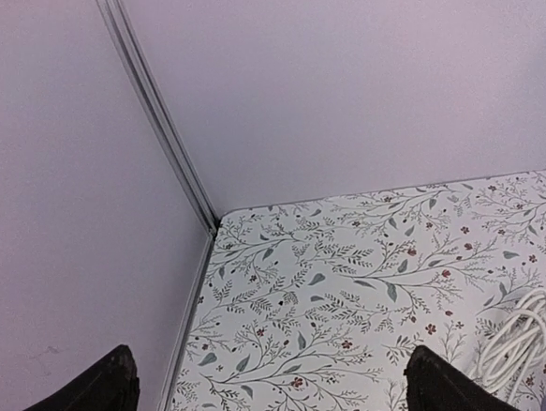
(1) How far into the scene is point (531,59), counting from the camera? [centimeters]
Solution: 41.5
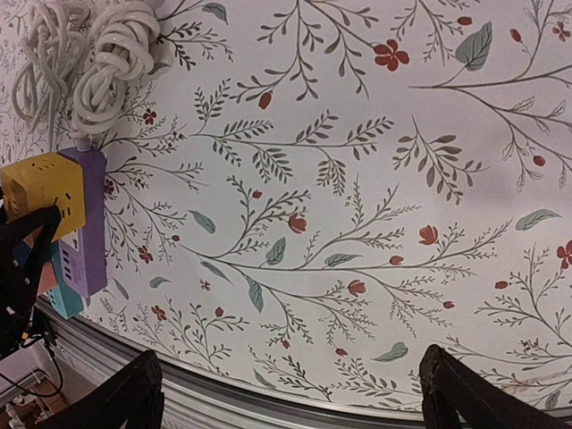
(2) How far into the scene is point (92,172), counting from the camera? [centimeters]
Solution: 23.8
